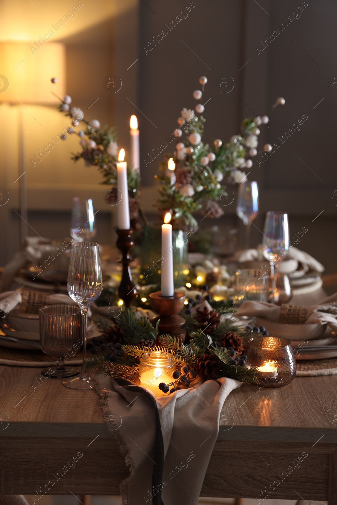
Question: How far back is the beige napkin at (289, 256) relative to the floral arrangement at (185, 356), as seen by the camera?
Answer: 71.0 cm

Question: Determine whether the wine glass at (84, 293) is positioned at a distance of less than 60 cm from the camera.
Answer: no

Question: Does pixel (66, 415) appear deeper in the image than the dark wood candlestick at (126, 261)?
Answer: no

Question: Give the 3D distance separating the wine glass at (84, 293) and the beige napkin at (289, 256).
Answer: 83.3 cm

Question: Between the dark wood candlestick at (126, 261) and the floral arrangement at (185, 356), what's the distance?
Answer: 29.8 cm

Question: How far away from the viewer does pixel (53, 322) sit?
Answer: 104.2 cm

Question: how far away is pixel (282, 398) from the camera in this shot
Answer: 101.8 cm

